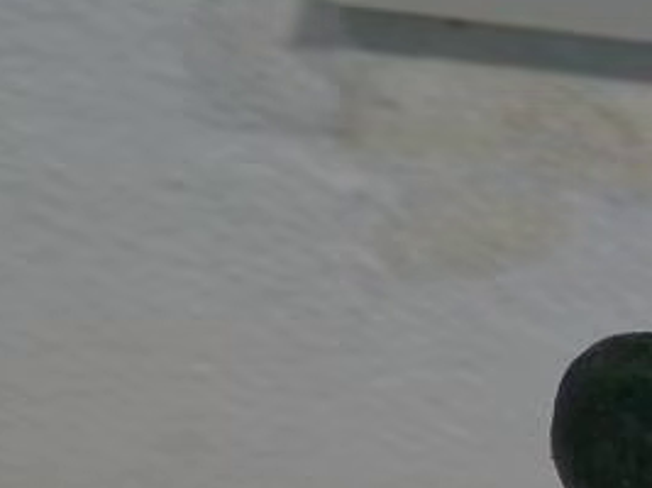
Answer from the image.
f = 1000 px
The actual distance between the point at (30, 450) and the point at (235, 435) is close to 4.5cm.
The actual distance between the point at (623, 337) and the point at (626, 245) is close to 11.3cm.
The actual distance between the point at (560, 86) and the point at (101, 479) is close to 12.7cm.
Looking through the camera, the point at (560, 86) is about 18.8cm away.
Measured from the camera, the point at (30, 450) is 20.9cm away.
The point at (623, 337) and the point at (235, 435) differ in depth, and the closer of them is the point at (623, 337).
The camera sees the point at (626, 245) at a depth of 21.1cm.
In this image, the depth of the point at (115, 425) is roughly 21.0cm.
